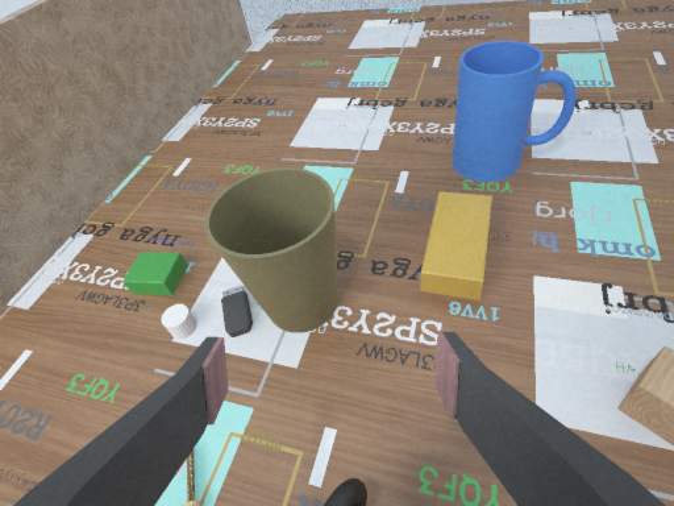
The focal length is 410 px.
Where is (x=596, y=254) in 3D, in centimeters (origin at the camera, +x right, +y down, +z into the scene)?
(21.7, 0.2, 34.1)

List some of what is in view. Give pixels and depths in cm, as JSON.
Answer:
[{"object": "plug", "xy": [236, 311], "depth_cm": 34.4}, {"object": "mug", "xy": [502, 108], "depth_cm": 35.9}, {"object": "cap", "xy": [179, 322], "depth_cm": 33.3}, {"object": "bolt", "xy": [191, 482], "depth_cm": 26.1}, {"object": "cup", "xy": [274, 225], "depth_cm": 33.1}, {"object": "block", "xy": [653, 397], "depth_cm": 23.2}]

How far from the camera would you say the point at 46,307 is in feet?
1.287

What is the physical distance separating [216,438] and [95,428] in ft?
0.317

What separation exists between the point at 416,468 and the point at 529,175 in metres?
0.305

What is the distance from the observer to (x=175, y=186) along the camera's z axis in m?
0.495

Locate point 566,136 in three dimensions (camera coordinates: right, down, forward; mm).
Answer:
(253, -128, 450)

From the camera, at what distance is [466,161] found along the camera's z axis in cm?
41.5

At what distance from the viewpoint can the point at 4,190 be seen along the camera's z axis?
474mm

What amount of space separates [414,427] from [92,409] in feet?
0.795

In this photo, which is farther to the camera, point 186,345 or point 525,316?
point 186,345

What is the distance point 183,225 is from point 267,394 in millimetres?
227

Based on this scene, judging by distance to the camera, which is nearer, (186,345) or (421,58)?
(186,345)

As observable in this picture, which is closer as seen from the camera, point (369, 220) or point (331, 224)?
point (331, 224)

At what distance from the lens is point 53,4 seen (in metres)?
0.502

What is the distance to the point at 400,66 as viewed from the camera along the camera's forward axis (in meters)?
0.618

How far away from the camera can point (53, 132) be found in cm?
52.1

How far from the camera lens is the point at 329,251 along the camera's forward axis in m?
0.278
